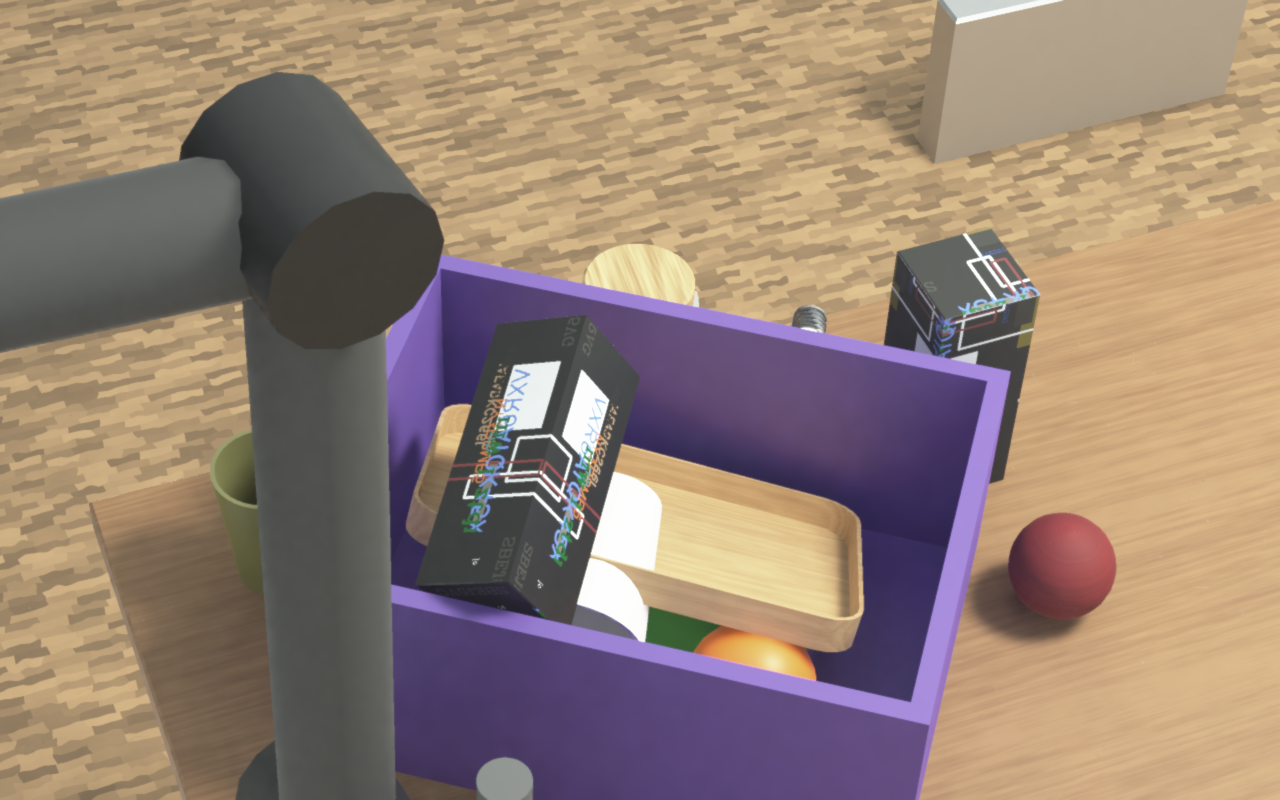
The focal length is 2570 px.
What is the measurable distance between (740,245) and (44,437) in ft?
2.67

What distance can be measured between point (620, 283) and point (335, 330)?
0.65 metres

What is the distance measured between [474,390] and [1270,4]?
1.84 metres

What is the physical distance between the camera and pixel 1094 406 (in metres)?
1.90

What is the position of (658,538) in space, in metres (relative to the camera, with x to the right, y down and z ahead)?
(0.012, 0.091, 1.688)

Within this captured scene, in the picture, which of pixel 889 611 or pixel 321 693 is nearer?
pixel 321 693

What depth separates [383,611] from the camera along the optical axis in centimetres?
133.8

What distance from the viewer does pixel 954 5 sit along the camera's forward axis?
2.94 metres

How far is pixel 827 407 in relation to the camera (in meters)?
1.73

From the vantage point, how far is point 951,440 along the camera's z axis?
1.72 metres

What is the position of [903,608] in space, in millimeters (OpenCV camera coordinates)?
(180, 142, 1755)

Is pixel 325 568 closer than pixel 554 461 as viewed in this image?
Yes

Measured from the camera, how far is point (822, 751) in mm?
1520

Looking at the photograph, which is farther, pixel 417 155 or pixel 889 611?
pixel 417 155

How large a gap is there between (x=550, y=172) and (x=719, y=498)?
1.32 meters

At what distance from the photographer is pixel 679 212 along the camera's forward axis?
2994 millimetres

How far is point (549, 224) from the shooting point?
2972 millimetres
